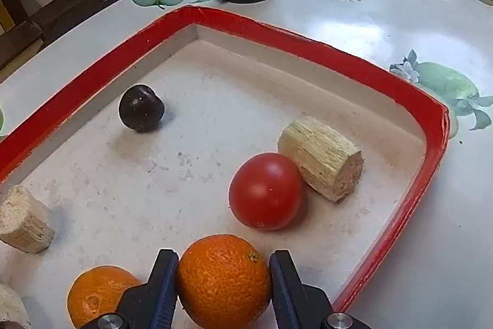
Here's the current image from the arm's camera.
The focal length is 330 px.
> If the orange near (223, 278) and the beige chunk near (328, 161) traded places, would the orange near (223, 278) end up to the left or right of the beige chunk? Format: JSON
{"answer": "right"}
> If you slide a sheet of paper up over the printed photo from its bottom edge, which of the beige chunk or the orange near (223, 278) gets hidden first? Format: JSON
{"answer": "the orange"}
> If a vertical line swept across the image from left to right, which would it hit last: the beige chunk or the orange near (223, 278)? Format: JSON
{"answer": "the beige chunk"}
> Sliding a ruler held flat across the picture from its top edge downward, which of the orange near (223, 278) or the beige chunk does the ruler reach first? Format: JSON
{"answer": "the beige chunk"}
